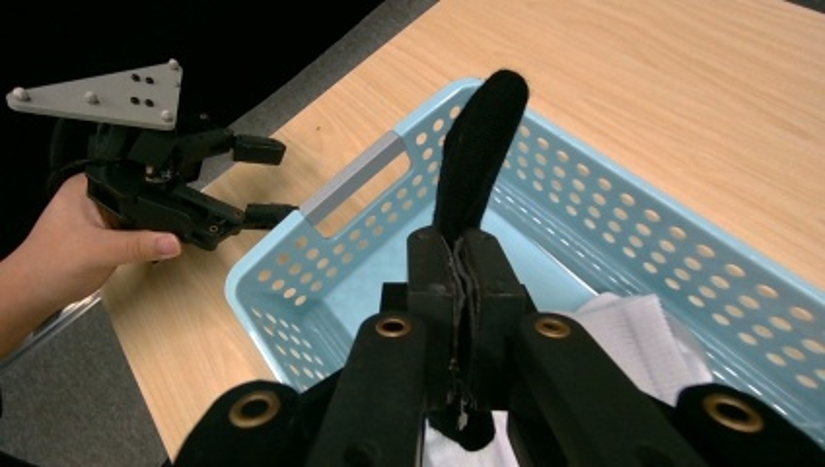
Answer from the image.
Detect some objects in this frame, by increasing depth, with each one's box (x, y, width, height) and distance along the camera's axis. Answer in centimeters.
- white cloth: [422, 294, 290, 173]; 23.6 cm
- light blue plastic basket: [226, 78, 599, 368]; 29.6 cm

